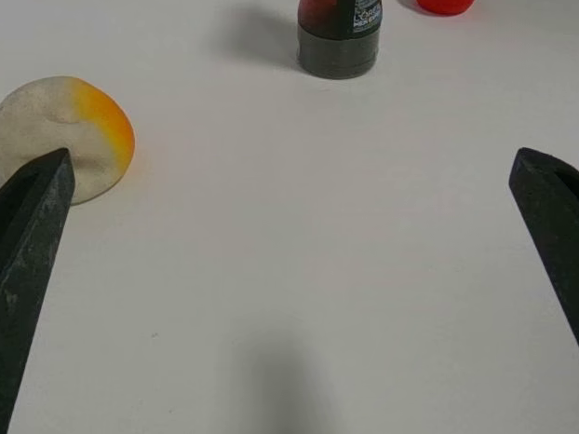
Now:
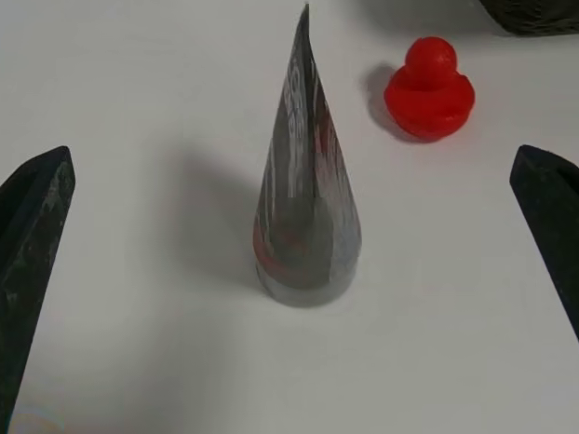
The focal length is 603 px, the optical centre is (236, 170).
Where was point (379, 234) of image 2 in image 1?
[396, 59]
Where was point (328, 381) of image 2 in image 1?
[342, 124]
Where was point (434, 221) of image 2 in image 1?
[442, 57]
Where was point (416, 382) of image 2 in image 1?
[415, 131]
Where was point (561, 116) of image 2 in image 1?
[553, 19]
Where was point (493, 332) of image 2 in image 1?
[483, 113]
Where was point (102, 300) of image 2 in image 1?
[168, 71]
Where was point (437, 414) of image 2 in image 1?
[430, 149]
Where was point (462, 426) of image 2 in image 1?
[450, 156]
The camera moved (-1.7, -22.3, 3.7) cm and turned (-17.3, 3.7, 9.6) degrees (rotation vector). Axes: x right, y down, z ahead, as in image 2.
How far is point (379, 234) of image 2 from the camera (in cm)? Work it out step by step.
Same point in image 1: (396, 59)
Lens distortion: small
With the camera's turn undone = (396, 59) rotated by (17.3, -3.7, -9.6) degrees = (332, -169)
Parallax in y = -169 - 234 = -403 px
Pixels from centre = -169 - 170 = -339 px
Depth = (focal length × move down - pixels from centre × move ahead) / parallax = (603 × (-22.3) - (-339) × 3.7) / (-403) = (-13446.9 - (-1254.3)) / (-403) = -12192.6 / (-403) = 30.3 cm
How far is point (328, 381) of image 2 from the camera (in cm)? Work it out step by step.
Same point in image 1: (342, 124)
Lens distortion: small
With the camera's turn undone = (342, 124) rotated by (17.3, -3.7, -9.6) degrees = (283, -83)
Parallax in y = -83 - 381 = -464 px
Pixels from centre = -83 - 170 = -253 px
Depth = (focal length × move down - pixels from centre × move ahead) / parallax = (603 × (-22.3) - (-253) × 3.7) / (-464) = (-13446.9 - (-936.1)) / (-464) = -12510.8 / (-464) = 27.0 cm
